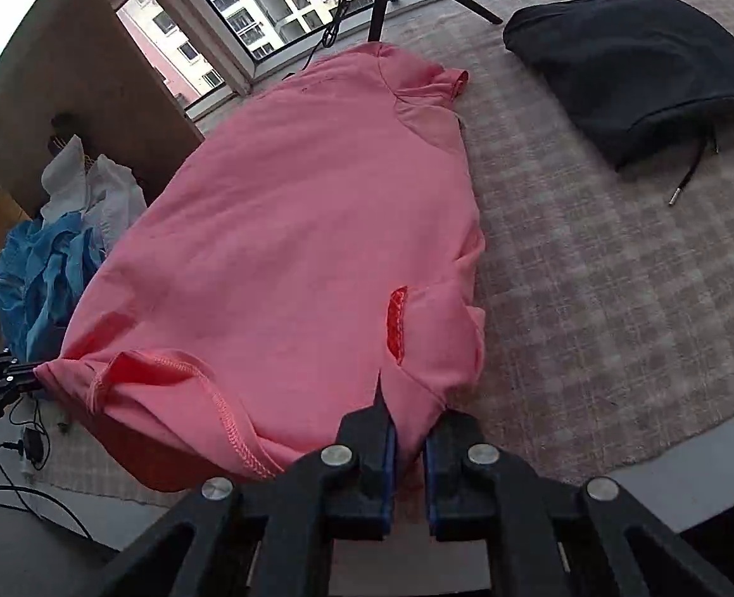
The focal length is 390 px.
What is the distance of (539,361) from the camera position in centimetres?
24.8

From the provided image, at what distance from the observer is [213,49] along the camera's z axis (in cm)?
53.6

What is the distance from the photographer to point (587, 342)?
23.7 cm

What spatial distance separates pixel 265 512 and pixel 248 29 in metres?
0.77

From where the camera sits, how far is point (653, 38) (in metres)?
0.26

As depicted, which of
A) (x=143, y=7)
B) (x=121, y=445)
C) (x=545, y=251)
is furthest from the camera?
(x=143, y=7)

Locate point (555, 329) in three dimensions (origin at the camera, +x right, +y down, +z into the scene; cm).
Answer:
(13.1, 2.3, 25.1)

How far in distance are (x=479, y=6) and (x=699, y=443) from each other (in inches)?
21.83

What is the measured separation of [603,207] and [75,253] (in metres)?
0.65

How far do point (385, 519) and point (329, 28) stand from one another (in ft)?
2.34

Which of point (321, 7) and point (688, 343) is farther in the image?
point (321, 7)

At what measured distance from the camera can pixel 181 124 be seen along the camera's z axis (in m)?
0.58

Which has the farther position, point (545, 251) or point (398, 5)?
point (398, 5)

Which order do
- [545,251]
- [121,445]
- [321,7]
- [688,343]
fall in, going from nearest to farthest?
[121,445] → [688,343] → [545,251] → [321,7]

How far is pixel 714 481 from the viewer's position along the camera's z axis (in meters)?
0.17

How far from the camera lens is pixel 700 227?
218mm

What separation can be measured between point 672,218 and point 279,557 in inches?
12.94

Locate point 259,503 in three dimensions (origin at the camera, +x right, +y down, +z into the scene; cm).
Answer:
(-2.4, 4.3, 7.2)

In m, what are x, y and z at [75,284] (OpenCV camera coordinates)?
(-0.426, -0.014, 0.447)

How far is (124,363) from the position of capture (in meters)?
0.15

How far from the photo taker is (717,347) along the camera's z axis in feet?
0.61

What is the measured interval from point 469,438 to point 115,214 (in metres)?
0.59

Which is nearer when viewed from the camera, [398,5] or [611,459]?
[611,459]
